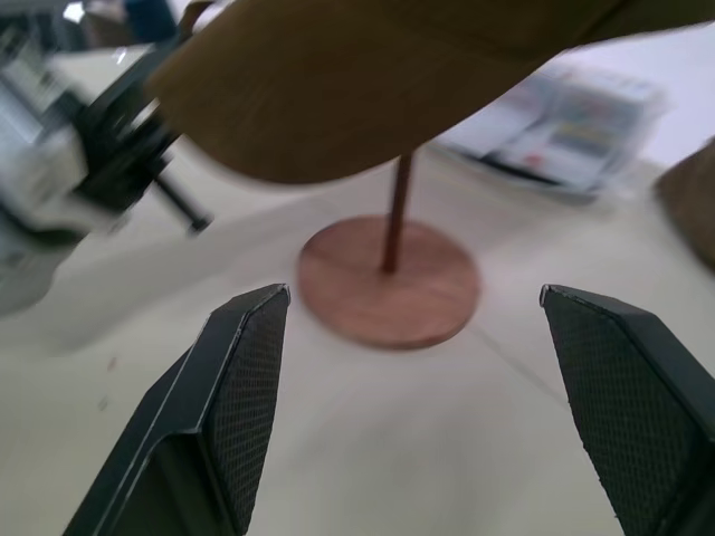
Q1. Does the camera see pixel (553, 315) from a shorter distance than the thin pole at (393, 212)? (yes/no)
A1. Yes.

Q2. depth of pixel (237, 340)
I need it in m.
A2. 0.068 m.

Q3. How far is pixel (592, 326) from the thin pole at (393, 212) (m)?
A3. 0.255 m.

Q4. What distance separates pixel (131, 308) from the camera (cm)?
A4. 30.9 cm.

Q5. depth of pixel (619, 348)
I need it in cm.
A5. 7.1 cm.

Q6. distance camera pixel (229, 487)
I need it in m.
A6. 0.063 m.

